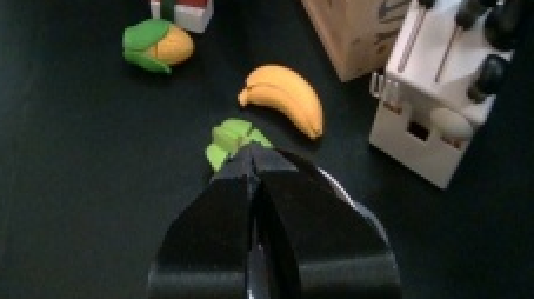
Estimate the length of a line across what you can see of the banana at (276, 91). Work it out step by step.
Real size ≈ 8.1 cm
Edge pixels: (248, 78), (322, 114)
Size in the image = √((322 − 248)² + (114 − 78)²) = 82 px
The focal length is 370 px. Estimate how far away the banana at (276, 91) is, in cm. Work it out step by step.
Depth = focal length × real size / size in the image = 370 × 8.1 / 82 = 36.5 cm
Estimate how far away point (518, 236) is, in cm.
29.7
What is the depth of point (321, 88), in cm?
39.0
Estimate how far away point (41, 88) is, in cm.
42.4
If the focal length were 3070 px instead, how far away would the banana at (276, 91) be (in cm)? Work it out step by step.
Depth = focal length × real size / size in the image = 3070 × 8.1 / 82 = 303.3 cm
